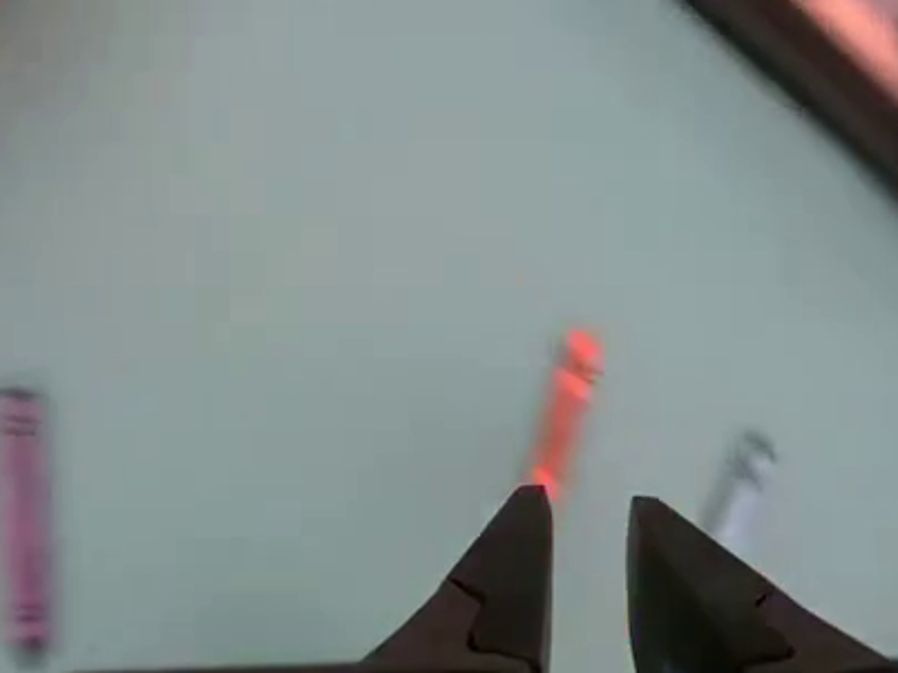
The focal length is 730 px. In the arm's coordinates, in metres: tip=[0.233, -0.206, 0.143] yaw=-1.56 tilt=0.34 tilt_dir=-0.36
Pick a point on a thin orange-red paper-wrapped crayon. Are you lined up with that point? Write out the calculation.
Thin orange-red paper-wrapped crayon: at (561, 414)
Going straight down, the gripper lands at: (509, 440)
Offset right in the picture ~ 0.016 m
Offset up in the picture ~ 0.008 m
Picture right, in the arm's axes = (cos(yaw), sin(yaw)) = (cos(-1.56), sin(-1.56)) = (0.011, -1.000)
Picture up, in the arm's axes = (-sin(yaw), cos(yaw)) = (1.000, 0.011)
Move = offset right * picture right + offset up * picture up = 0.016 * (0.011, -1.000) + 0.008 * (1.000, 0.011) = (0.008, -0.016) m
Goal = tip + move = (0.233, -0.206) + (0.008, -0.016) = (0.241, -0.222) m
Length of the move = sqrt(0.008**2 + (-0.016)**2) = 0.018 m
Lined up (within 0.02 m)? 0.018 < 0.02, so yes
